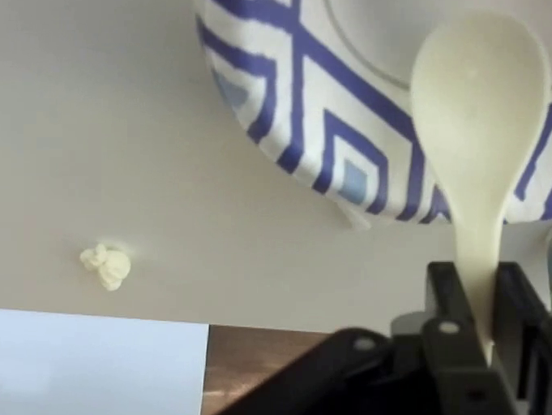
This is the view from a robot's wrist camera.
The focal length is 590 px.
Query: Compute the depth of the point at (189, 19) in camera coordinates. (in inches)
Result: 6.9 in
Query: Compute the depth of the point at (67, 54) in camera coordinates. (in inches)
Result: 7.5 in
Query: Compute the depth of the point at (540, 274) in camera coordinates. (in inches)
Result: 11.3 in
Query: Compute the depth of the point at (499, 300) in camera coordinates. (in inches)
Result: 5.8 in
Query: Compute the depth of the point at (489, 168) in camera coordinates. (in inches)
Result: 6.0 in
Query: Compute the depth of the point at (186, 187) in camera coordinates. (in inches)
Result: 9.6 in
